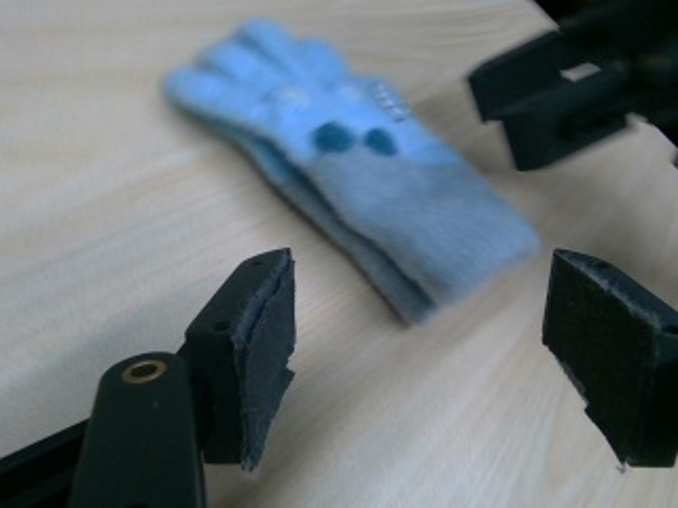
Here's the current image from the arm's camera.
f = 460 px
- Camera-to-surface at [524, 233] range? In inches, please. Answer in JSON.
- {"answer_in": 5.9}
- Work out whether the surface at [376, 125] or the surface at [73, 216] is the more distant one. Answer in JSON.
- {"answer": "surface at [376, 125]"}
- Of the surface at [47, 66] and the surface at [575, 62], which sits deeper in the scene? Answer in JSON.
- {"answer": "surface at [575, 62]"}
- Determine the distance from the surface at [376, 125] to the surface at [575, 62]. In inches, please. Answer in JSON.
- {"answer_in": 3.6}
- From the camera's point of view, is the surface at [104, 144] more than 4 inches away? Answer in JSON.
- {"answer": true}
